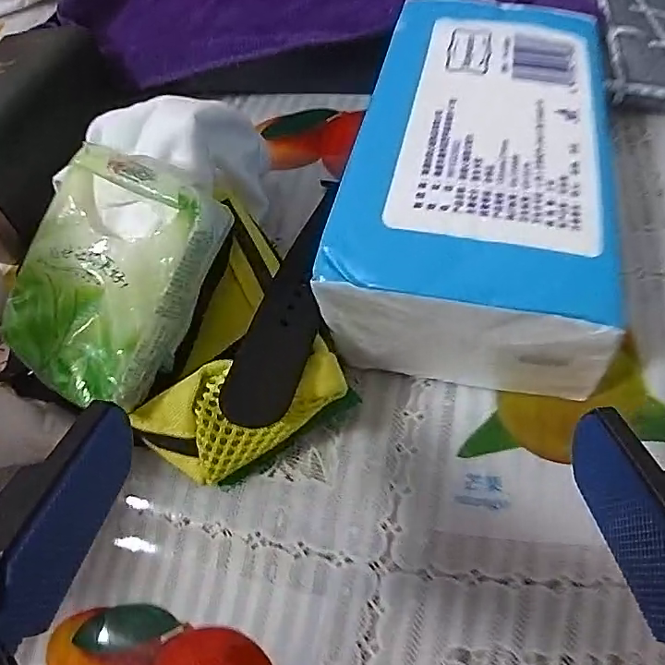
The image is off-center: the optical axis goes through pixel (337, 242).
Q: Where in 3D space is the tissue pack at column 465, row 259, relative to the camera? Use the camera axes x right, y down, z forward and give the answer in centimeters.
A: [3.1, 0.2, 15.3]
